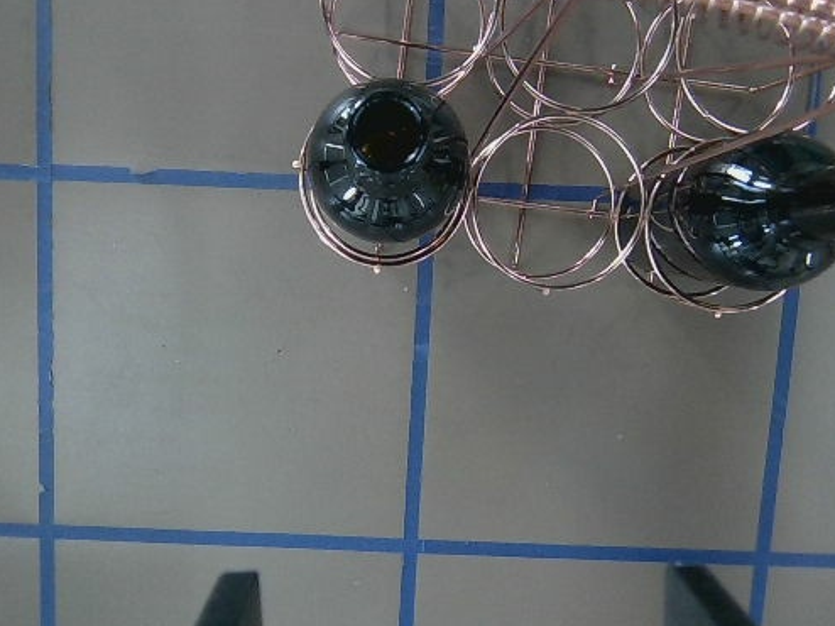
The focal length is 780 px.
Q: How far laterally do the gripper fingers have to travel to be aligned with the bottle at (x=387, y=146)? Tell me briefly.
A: Just about 16 mm left.
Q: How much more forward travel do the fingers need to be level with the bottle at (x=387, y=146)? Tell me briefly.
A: Around 94 mm to go.
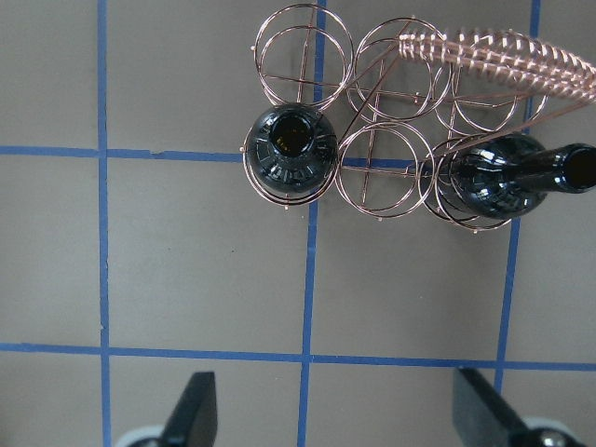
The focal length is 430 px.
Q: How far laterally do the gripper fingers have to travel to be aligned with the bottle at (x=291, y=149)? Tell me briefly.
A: Just about 17 mm left.
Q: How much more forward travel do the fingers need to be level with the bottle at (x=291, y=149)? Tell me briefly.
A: Around 92 mm to go.
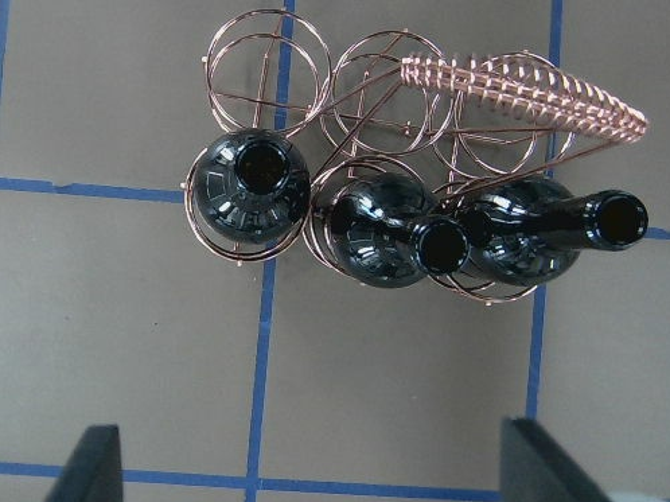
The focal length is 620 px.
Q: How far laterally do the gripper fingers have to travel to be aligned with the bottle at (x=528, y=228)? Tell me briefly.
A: Just about 140 mm right.
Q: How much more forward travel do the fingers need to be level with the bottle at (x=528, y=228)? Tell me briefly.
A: Around 196 mm to go.
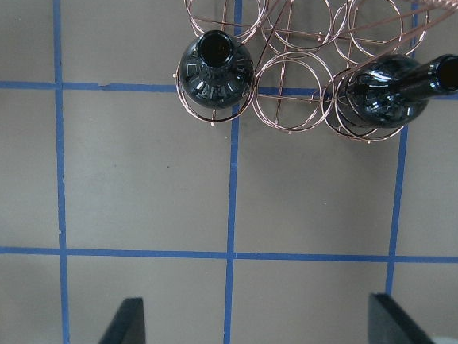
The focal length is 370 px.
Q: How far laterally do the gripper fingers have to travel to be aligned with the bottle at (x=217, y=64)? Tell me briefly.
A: Just about 19 mm left.
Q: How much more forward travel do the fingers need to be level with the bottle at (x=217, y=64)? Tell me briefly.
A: Around 105 mm to go.
